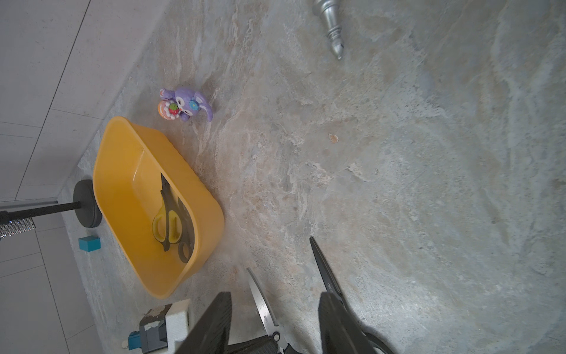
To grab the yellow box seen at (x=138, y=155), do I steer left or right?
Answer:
left
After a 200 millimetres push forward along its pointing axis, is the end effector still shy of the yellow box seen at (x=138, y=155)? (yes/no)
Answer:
yes
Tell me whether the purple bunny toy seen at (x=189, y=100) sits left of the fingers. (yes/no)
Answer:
yes
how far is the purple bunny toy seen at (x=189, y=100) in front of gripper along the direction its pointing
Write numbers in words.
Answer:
two hundred thirty-one millimetres
